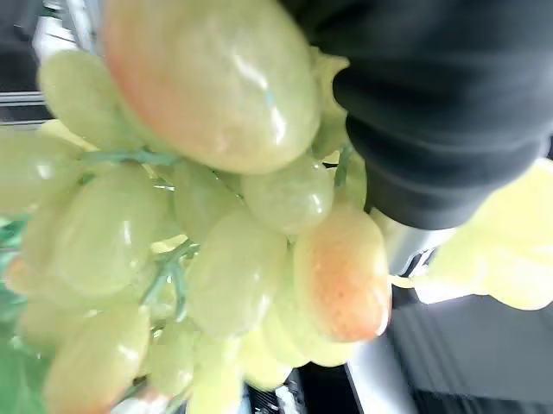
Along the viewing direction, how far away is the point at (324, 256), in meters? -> 0.075 meters.
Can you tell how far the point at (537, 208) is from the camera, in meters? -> 0.094 meters.
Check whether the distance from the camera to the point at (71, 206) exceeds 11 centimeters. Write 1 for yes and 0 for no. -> 0
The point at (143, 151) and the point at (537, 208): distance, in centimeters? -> 13.0 centimeters.
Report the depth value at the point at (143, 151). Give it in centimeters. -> 7.9 centimeters.
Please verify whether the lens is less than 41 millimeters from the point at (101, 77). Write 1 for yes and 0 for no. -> 0
